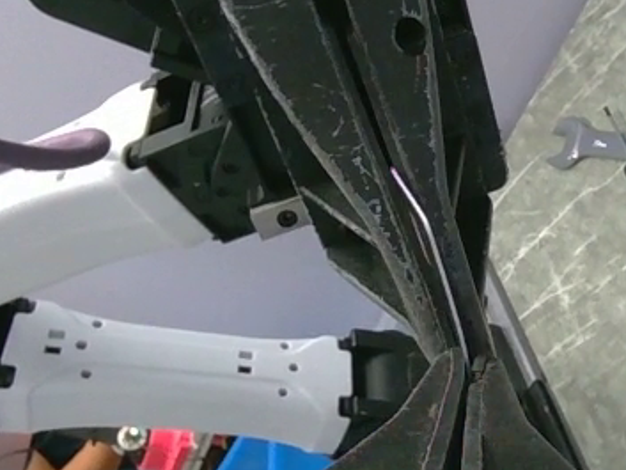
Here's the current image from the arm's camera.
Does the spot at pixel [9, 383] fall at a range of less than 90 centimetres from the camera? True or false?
True.

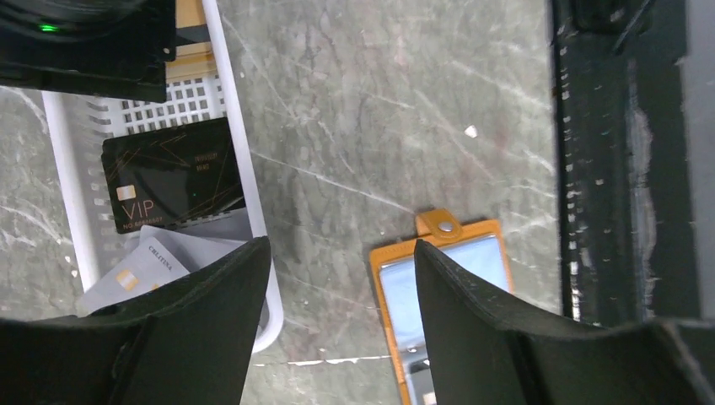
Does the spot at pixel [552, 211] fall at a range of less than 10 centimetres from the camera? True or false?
False.

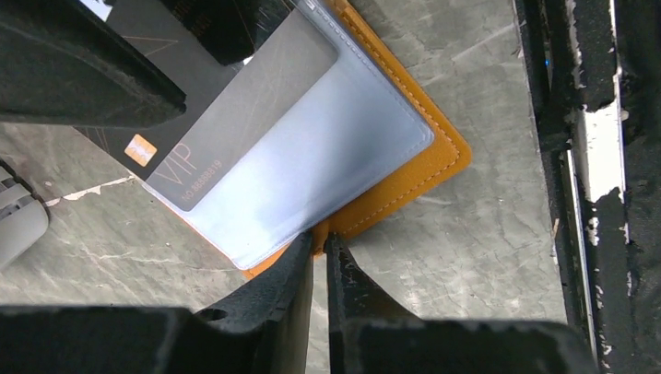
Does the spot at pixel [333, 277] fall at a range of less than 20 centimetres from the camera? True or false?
True.

